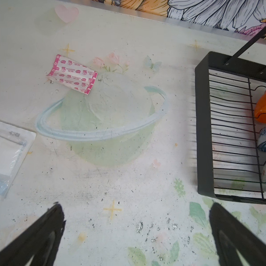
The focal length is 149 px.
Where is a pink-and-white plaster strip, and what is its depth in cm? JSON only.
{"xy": [72, 75], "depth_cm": 31.8}
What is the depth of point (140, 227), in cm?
27.9
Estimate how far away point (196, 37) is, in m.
0.417
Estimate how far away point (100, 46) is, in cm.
34.8
